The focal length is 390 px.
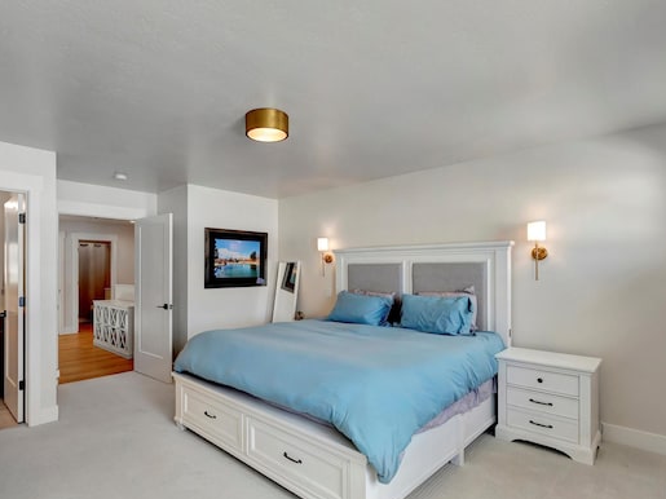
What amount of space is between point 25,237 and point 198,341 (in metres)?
1.78

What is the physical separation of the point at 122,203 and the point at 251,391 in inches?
141

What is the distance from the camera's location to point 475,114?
2.79 m

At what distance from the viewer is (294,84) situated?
88.5 inches

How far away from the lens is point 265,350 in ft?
8.72

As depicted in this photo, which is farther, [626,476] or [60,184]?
[60,184]

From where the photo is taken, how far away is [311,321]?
4204 millimetres

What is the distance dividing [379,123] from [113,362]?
505 cm

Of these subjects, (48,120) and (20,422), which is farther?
(20,422)

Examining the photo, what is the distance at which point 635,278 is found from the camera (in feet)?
10.2

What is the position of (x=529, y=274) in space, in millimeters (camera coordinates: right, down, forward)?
(1724, 227, 3582)

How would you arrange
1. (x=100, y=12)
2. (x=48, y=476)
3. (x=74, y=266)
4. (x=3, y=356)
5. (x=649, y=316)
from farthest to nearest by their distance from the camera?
(x=74, y=266), (x=3, y=356), (x=649, y=316), (x=48, y=476), (x=100, y=12)

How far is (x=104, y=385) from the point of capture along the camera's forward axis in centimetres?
429

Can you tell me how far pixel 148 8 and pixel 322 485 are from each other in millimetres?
2424

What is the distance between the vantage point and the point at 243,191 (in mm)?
5216

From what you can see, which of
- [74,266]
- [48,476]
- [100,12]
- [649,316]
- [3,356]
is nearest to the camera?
[100,12]

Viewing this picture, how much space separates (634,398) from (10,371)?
5.31 metres

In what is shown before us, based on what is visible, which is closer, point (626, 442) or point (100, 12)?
point (100, 12)

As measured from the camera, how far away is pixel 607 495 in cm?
241

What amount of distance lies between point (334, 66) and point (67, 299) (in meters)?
7.68

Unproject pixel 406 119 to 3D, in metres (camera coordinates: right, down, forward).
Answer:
(0.52, -0.93, 2.85)

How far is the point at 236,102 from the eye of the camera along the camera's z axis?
8.07 feet

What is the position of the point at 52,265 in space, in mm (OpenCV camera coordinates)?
(-2536, 148, 3367)
